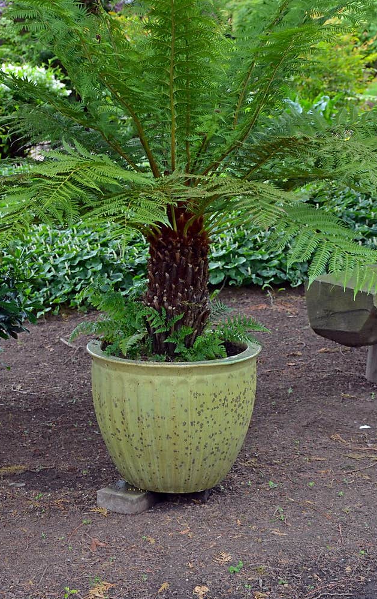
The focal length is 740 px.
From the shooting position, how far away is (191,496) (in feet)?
10.1

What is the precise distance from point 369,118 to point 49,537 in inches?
81.4

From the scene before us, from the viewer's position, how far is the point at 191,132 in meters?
2.91

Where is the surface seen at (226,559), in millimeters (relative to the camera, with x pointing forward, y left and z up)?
(2597, -130, -894)

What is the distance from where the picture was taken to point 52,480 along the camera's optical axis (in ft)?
10.8

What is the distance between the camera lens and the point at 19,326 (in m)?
3.87

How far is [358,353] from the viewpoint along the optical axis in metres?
4.97

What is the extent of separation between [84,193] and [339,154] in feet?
2.95

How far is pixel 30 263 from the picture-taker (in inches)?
237

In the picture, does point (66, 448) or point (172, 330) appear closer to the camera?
point (172, 330)

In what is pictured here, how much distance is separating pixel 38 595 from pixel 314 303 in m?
2.22

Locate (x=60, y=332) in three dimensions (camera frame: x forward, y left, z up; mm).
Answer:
(5582, 962, -248)

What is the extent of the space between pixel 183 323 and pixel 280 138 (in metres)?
0.81

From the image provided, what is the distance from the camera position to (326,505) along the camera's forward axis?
2985mm

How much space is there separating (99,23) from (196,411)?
5.02 ft

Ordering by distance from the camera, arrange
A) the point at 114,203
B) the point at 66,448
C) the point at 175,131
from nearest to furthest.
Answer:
1. the point at 114,203
2. the point at 175,131
3. the point at 66,448

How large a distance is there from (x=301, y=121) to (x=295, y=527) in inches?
63.3

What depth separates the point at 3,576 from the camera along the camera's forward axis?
2.50 meters

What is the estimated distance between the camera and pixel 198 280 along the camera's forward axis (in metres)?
2.96

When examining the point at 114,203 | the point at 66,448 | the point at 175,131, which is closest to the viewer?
the point at 114,203

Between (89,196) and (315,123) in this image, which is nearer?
(89,196)

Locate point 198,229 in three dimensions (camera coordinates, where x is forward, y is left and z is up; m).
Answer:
(2.92, -0.04, 0.27)

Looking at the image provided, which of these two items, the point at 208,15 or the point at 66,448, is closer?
the point at 208,15
